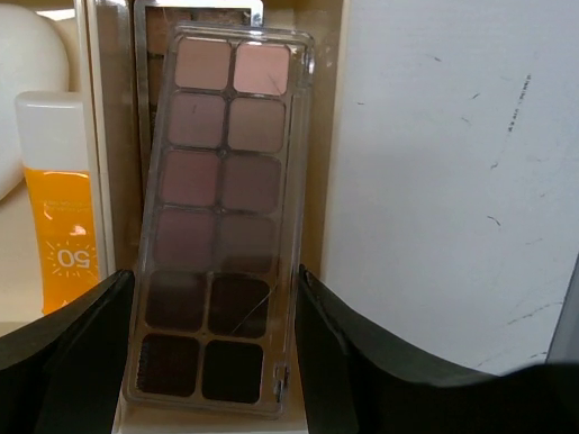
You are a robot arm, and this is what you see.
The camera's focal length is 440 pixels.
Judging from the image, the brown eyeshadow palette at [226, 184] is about 122 millimetres long.
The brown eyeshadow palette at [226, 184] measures 50 millimetres across.
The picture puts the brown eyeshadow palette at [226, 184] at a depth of 142 millimetres.
